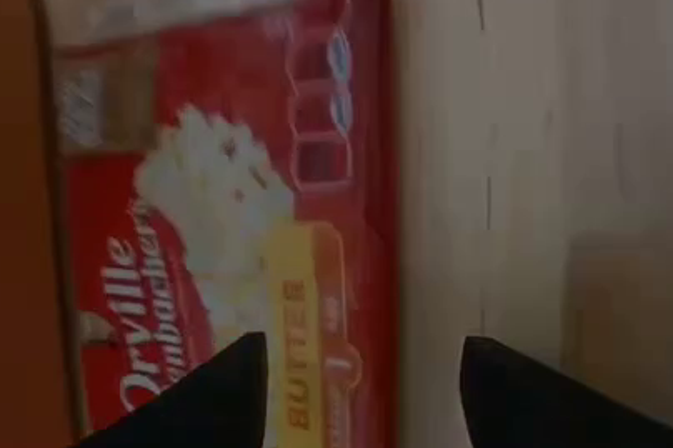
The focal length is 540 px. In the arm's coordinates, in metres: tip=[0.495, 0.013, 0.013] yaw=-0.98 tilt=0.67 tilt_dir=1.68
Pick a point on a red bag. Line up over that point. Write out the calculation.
Red bag: pixel (239, 280)
Spot straight below the gripper: (381, 360)
Error right in the picture ≈ -0.037 m
Error up in the picture ≈ 0.015 m
Picture right, in the arm's axes = (cos(yaw), sin(yaw)) = (cos(-0.98), sin(-0.98)) = (0.557, -0.830)
Picture up, in the arm's axes = (-sin(yaw), cos(yaw)) = (0.830, 0.557)
Move = error right × picture right + error up × picture up = -0.037 × (0.557, -0.830) + 0.015 × (0.830, 0.557) = (-0.008, 0.039) m
Target = tip + move = (0.495, 0.013) + (-0.008, 0.039) = (0.487, 0.052) m
Length of the move = √((-0.008)² + 0.039²) = 0.040 m
Lined up before moving (within 0.02 m)? 0.040 ≥ 0.02, so no
